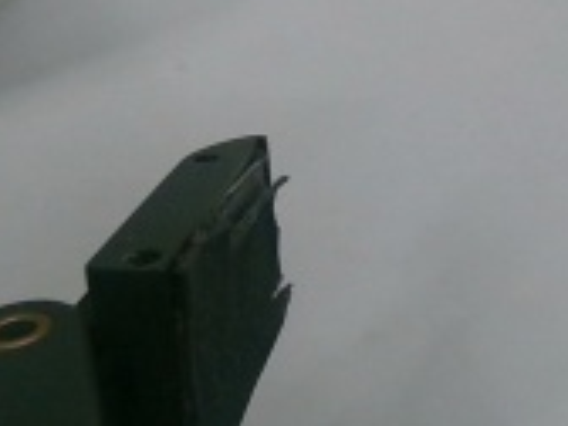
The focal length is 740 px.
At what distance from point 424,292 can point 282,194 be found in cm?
4.3

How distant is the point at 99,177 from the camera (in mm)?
189

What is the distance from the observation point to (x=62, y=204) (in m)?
0.18

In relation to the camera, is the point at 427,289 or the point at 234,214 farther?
the point at 427,289

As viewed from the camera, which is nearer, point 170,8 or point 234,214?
point 234,214

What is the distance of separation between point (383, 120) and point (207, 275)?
13.0 centimetres

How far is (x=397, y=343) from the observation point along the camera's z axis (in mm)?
163

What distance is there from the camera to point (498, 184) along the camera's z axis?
0.19 m

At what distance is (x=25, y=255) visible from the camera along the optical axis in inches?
6.96

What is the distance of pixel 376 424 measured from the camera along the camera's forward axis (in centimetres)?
15.2

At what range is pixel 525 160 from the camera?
19.4cm

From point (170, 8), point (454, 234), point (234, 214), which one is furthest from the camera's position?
point (170, 8)

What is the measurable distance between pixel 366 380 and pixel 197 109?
87 mm

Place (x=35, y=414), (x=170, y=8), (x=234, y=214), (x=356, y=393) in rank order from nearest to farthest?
1. (x=35, y=414)
2. (x=234, y=214)
3. (x=356, y=393)
4. (x=170, y=8)

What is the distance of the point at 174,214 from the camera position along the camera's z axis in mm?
87

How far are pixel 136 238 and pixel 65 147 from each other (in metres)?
0.12

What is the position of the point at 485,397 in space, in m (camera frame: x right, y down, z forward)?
(0.044, 0.040, 0.155)

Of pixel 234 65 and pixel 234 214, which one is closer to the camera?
pixel 234 214

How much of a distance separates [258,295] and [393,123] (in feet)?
0.37

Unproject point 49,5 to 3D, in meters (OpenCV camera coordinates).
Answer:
(-0.065, -0.059, 0.226)

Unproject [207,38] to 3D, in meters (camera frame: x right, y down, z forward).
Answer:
(-0.020, -0.050, 0.219)

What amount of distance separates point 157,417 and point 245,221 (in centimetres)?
2.6

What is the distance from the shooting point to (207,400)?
0.271 ft
